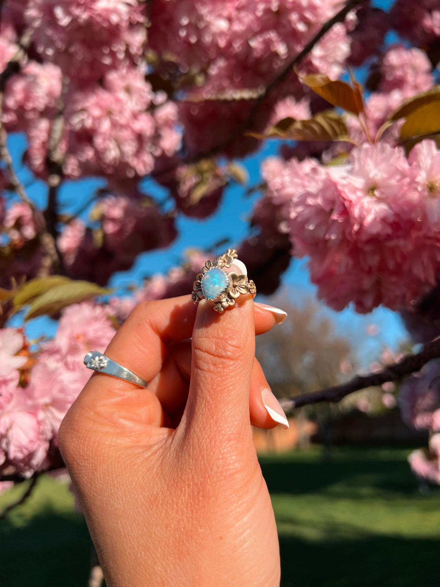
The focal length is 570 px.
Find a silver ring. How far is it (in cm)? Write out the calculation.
Pixel: (111, 368)
Opposite edges: (85, 356), (147, 385)
Size in the image = √((147 − 85)² + (385 − 356)²) = 68 px
Actual size ≈ 1.9 cm
Depth = focal length × actual size ÷ size in the image = 570 × 1.9 ÷ 68 = 15.9 cm
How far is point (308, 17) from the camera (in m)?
0.227
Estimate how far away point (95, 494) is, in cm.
13.4
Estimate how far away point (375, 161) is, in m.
0.149
